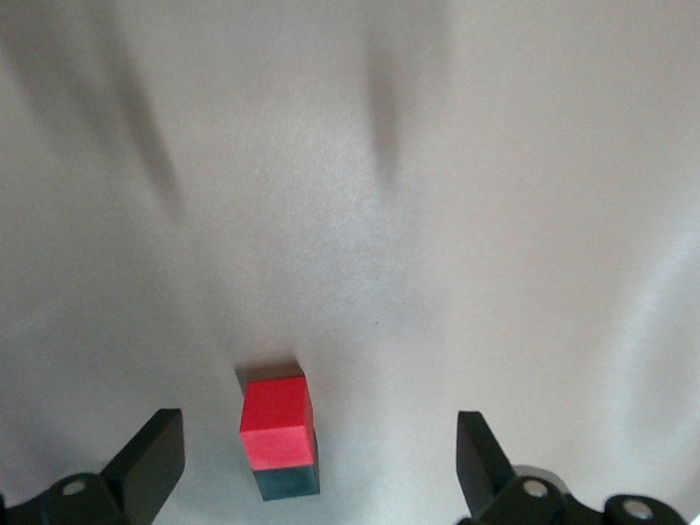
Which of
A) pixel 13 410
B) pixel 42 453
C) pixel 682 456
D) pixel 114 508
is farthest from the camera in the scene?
pixel 682 456

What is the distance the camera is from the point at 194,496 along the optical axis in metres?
0.31

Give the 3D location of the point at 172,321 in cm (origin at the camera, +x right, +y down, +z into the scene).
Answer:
(-9.1, 3.0, 23.6)

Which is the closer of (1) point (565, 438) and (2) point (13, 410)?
(2) point (13, 410)

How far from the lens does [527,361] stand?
0.27 metres

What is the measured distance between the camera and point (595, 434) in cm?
31.6

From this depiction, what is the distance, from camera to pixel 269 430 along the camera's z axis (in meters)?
0.23

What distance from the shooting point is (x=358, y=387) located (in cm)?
27.1

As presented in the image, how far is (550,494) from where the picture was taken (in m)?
0.10

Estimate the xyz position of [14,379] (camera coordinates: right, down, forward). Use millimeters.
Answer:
(-179, 62, 245)

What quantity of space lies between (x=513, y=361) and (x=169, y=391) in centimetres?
19.8

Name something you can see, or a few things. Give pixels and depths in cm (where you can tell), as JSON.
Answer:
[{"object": "black cube", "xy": [288, 482]}, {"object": "red cube", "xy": [277, 423], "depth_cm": 22.7}]

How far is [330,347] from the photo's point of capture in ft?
0.83

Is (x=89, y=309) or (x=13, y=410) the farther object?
(x=13, y=410)

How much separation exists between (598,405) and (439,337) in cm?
13.1

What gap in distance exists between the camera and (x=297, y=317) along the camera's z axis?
24.1cm

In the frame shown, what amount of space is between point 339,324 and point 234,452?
12.0 cm

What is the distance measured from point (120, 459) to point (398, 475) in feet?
0.80
